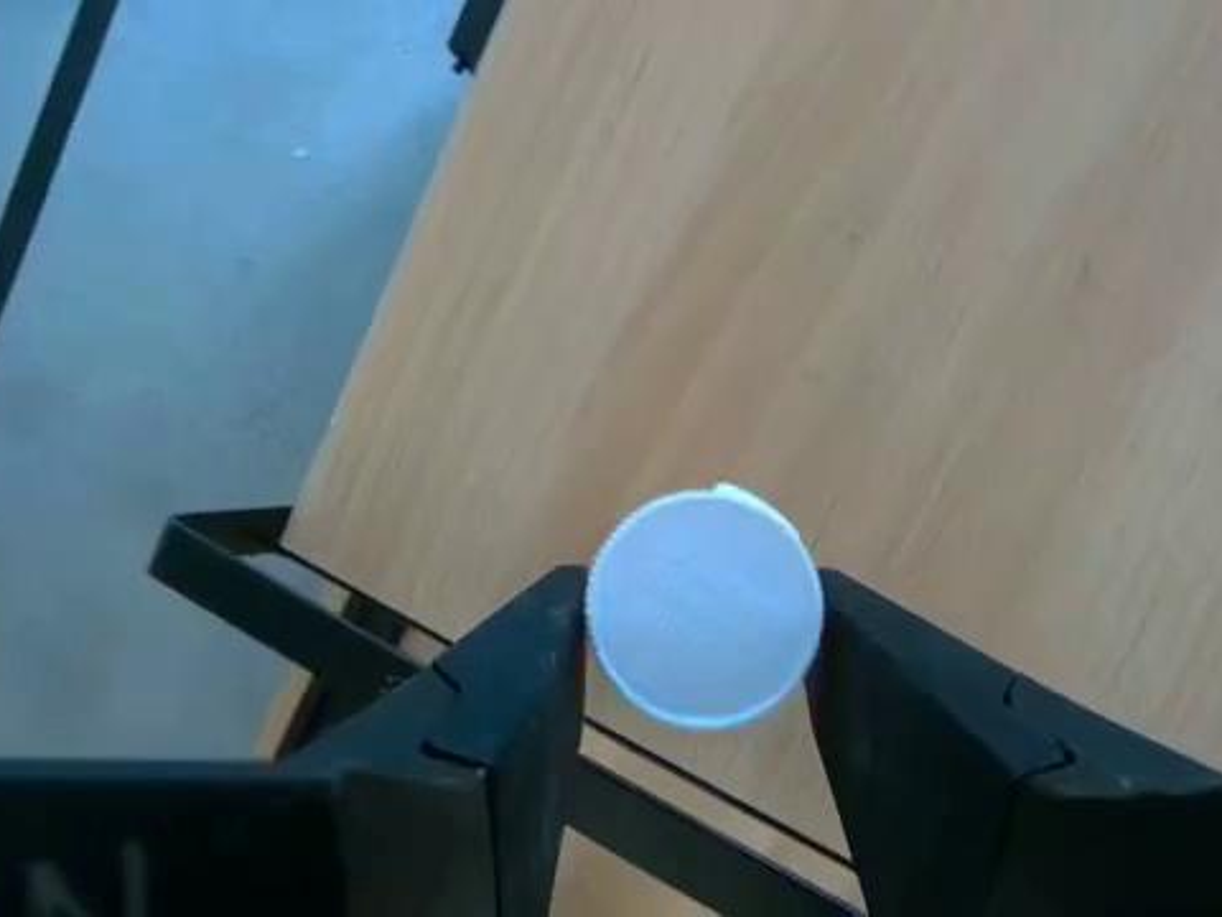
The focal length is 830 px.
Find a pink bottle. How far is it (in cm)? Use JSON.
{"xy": [703, 607], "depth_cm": 9.5}
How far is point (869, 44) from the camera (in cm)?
14.2
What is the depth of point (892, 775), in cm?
7.8
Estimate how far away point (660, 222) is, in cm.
15.1
